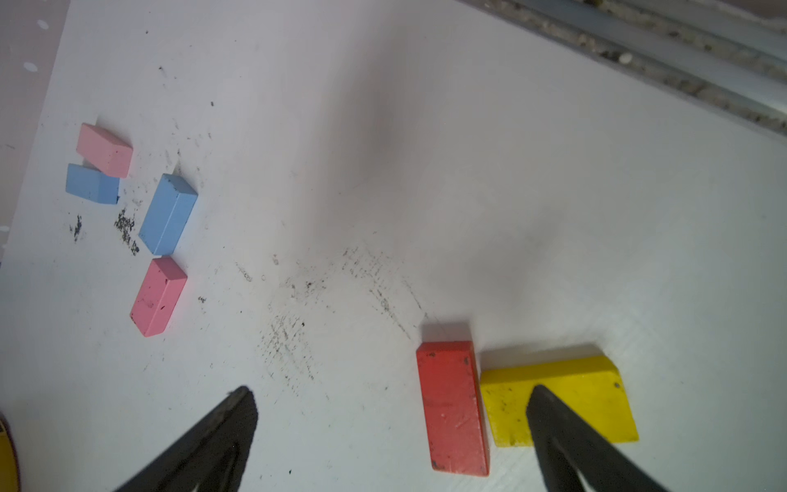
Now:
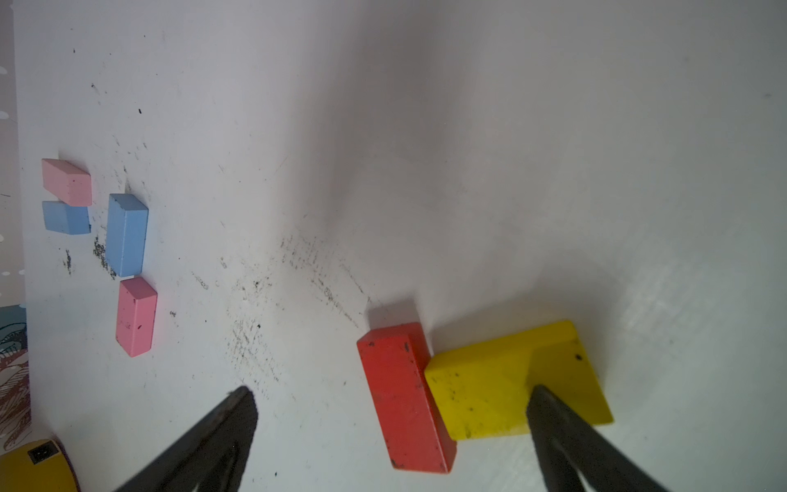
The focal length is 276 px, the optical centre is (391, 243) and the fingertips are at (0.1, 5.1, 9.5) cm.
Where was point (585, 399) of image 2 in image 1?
[617, 419]
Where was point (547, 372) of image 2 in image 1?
[589, 395]
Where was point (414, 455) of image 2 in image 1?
[457, 458]
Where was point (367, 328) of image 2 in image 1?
[419, 340]
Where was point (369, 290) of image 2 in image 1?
[427, 307]
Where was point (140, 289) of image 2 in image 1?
[171, 270]
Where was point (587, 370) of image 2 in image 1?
[622, 396]
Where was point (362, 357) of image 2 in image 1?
[420, 365]
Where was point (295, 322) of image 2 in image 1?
[344, 326]
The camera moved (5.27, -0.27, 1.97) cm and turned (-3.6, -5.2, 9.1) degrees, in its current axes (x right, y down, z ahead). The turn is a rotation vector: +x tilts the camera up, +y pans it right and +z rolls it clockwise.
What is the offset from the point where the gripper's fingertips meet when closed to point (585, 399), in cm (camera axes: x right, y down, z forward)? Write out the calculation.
Same point in image 1: (617, 419)
Lens distortion: small
Corrected for the turn = (617, 419) rotated by (3.6, 5.2, -9.1) degrees = (679, 368)
Shift in x = 679 − 585 = 94 px
Pixels from centre = 679 − 391 = 288 px
Depth = (focal length × move right − pixels from centre × move ahead) / shift = (276 × 5.27 − 288 × 1.97) / 94 = (1454.52 − 567.36) / 94 = 887.16 / 94 = 9.4 cm
Right of the camera ≈ 6.6 cm
Down from the camera ≈ 5.0 cm
From the fingertips = (right, down, depth) − fingertips = (6.6, 5.0, 9.4) − (0.1, 5.1, 9.5) = (6.5, -0.1, -0.1) cm
Between the fingers? no
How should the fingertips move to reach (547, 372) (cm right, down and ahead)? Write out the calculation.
Same point in image 1: (589, 395)
Lens distortion: small
Corrected for the turn = (589, 395) rotated by (3.6, 5.2, -9.1) degrees = (645, 347)
Shift in x = 645 − 547 = 98 px
Pixels from centre = 645 − 391 = 254 px
Depth = (focal length × move right − pixels from centre × move ahead) / shift = (276 × 5.27 − 254 × 1.97) / 98 = (1454.52 − 500.38) / 98 = 954.14 / 98 = 9.7 cm
Right of the camera ≈ 5.5 cm
Down from the camera ≈ 4.3 cm
From the fingertips = (right, down, depth) − fingertips = (5.5, 4.3, 9.7) − (0.1, 5.1, 9.5) = (5.4, -0.8, 0.2) cm
Between the fingers? no
